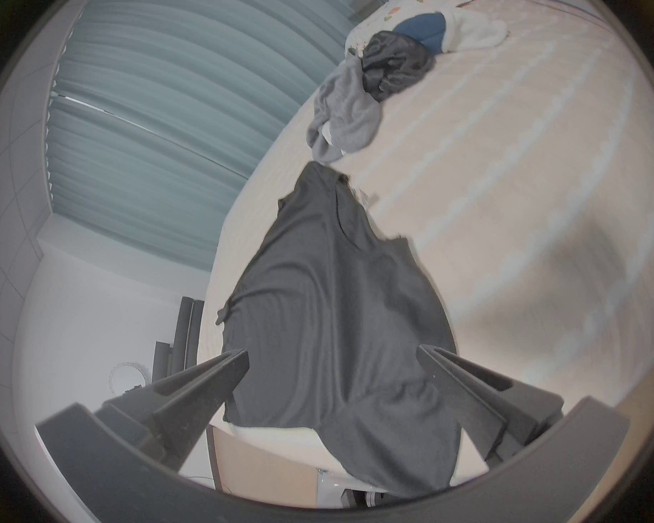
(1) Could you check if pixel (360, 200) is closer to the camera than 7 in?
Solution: no
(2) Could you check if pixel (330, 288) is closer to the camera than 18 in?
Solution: yes
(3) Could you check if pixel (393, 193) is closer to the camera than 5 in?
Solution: no
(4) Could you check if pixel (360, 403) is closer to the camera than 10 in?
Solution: yes
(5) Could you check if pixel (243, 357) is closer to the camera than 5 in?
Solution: yes
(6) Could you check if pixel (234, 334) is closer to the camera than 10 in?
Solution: no
